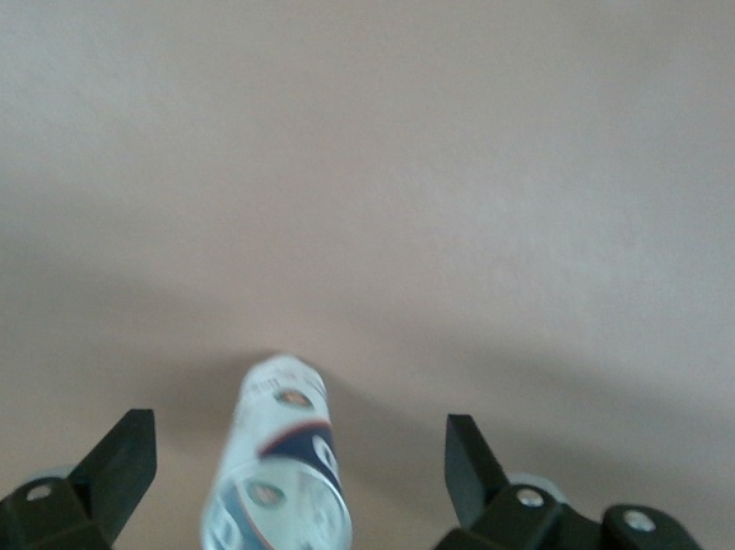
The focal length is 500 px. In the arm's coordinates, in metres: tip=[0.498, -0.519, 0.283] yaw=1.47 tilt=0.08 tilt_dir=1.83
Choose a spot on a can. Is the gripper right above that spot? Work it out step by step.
Can: pixel (256, 490)
Where the gripper would land: (297, 305)
Offset right in the picture: about -0.024 m
Offset up in the picture: about -0.066 m
Picture right, in the arm's axes = (cos(yaw), sin(yaw)) = (cos(1.47), sin(1.47)) = (0.101, 0.995)
Picture up, in the arm's axes = (-sin(yaw), cos(yaw)) = (-0.995, 0.101)
Move = offset right * picture right + offset up * picture up = -0.024 * (0.101, 0.995) + (-0.066) * (-0.995, 0.101) = (0.063, -0.031) m
Target = tip + move = (0.498, -0.519) + (0.063, -0.031) = (0.561, -0.550) m
Length of the move = sqrt(0.063^2 + (-0.031)^2) = 0.070 m
Lined up (within 0.02 m)? 0.070 >= 0.02, so no
